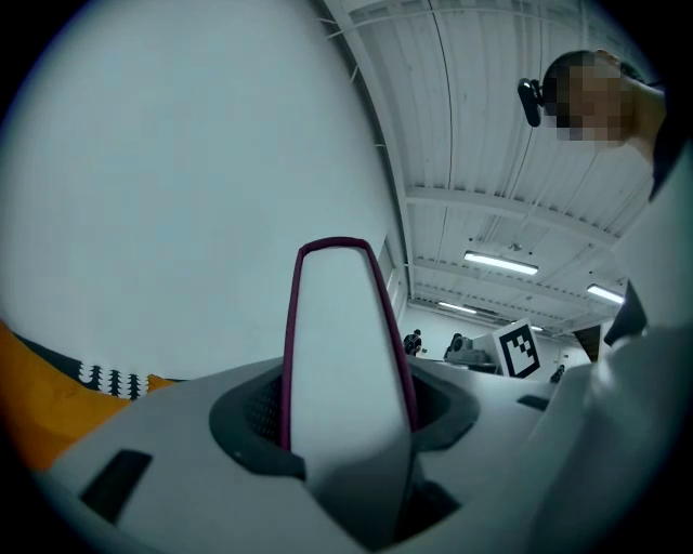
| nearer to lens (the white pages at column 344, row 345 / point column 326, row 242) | The white pages at column 344, row 345 |
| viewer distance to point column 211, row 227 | 0.47 m |
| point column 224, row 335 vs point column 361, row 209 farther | Point column 361, row 209 |
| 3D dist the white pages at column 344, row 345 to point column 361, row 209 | 1.43 m |
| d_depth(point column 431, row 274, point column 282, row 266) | 3.09 m |
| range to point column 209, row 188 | 0.42 m |
